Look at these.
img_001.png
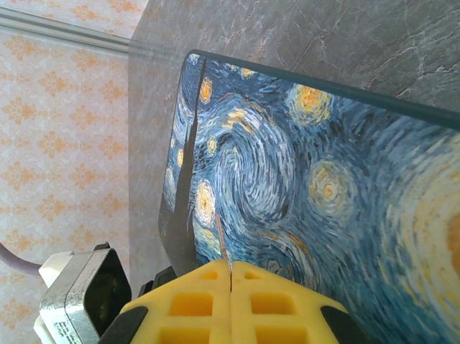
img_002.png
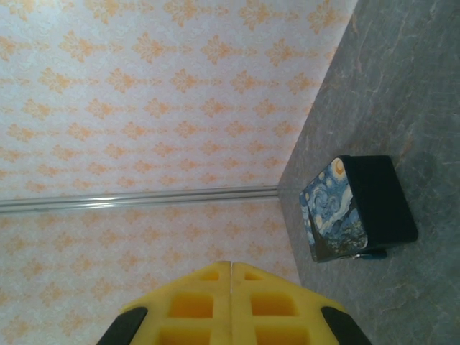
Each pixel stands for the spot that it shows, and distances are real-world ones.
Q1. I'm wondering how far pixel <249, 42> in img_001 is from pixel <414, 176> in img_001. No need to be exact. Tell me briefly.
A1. My estimate is 8 in.

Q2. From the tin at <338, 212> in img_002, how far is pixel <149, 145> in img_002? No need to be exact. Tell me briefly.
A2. The distance is about 20 in.

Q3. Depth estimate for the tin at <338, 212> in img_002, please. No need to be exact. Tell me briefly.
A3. 16 in or so.

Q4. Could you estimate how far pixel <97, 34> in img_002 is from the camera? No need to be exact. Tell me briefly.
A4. The depth is 19 in.

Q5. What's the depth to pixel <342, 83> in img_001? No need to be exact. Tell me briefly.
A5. Approximately 6 in.

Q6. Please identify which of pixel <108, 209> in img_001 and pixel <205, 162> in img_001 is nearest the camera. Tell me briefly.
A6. Pixel <205, 162> in img_001, by the look of it.

